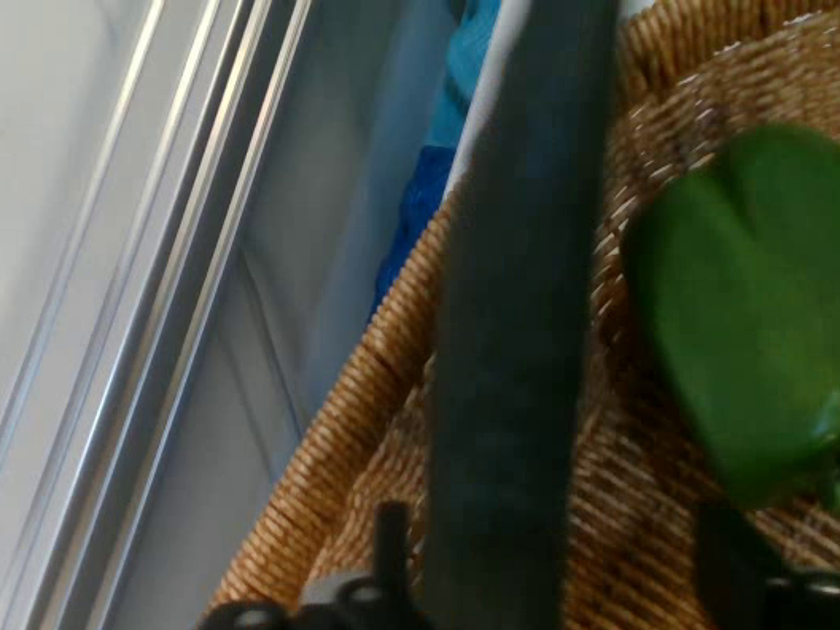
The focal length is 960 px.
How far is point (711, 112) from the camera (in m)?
0.249
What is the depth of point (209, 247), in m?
0.439
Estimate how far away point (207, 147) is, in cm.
43.0
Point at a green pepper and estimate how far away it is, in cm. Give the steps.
Pixel: (753, 258)
Edge pixels: (752, 131), (752, 506)
Size in pixels = 506 - 131 = 375 px
Real size: about 8.6 cm
Distance = focal length * real size / size in pixels = 960 * 8.6 / 375 = 22.0 cm
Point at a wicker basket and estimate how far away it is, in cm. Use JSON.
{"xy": [708, 67], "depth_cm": 24.1}
